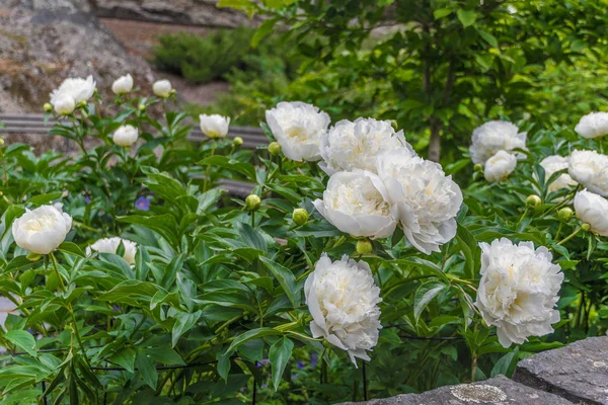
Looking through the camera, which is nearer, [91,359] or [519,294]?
[519,294]

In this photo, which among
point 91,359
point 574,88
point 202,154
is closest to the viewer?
point 91,359

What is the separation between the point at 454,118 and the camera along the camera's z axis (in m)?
2.85

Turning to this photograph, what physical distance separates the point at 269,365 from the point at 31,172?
1.10m

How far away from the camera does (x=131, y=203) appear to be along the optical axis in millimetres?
2314

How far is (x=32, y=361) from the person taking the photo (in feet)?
4.54

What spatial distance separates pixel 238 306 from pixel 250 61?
7042 millimetres

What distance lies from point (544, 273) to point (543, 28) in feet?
6.45

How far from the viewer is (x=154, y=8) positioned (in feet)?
29.0

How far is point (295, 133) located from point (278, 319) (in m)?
0.38

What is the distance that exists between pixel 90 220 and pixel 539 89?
3.33m

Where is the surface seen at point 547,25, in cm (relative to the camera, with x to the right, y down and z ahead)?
(102, -74, 278)

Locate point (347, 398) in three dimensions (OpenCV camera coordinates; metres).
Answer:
(0.11, 0.52, 1.75)

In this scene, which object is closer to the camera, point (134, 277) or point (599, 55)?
point (134, 277)

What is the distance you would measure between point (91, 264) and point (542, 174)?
1.16 metres

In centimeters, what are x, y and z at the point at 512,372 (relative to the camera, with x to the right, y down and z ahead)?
(48, 39, 153)

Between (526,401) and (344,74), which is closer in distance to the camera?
(526,401)

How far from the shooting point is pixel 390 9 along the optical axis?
3779 mm

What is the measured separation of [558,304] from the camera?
1.70 meters

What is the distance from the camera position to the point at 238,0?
266 cm

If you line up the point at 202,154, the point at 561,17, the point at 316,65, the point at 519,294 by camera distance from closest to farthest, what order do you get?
the point at 519,294
the point at 202,154
the point at 561,17
the point at 316,65

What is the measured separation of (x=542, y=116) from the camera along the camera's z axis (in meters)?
3.01

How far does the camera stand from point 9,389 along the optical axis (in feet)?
4.25
